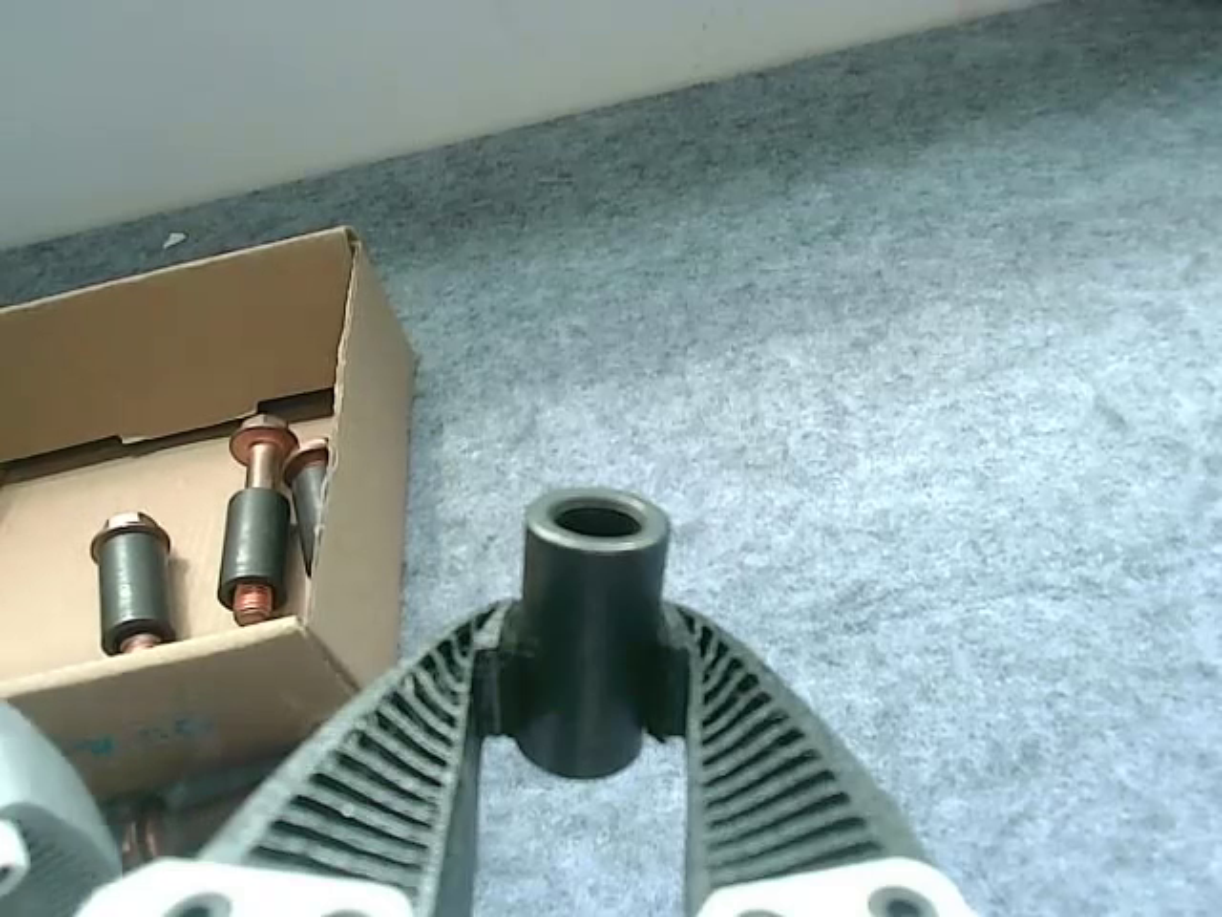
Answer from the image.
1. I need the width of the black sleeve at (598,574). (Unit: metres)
0.021 m.
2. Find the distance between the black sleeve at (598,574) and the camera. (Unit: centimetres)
10.3 cm.
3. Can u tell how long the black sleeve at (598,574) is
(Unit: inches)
1.5 in.
